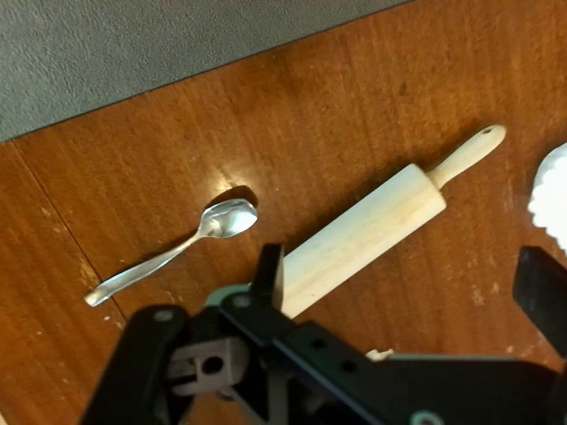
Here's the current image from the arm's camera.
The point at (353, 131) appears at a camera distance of 433 millimeters.
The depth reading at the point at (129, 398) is 84 millimeters.
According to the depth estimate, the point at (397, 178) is 395 millimeters from the camera.
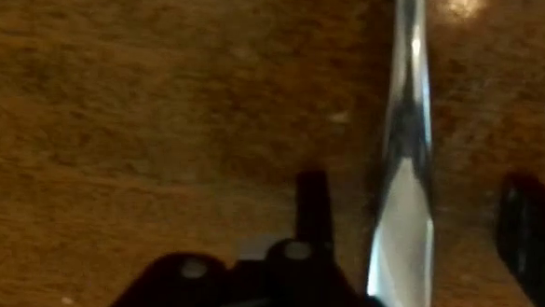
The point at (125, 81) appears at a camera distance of 162 millimeters.
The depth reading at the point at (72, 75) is 162 millimeters.
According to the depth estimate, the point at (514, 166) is 165 millimeters from the camera.
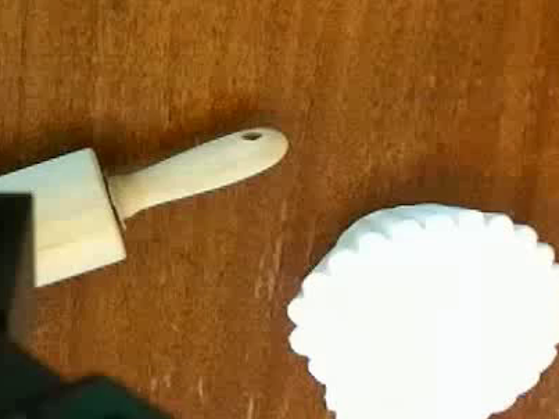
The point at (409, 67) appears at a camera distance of 518 millimeters.
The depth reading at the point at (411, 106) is 528 millimeters.
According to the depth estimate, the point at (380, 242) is 474 millimeters from the camera.
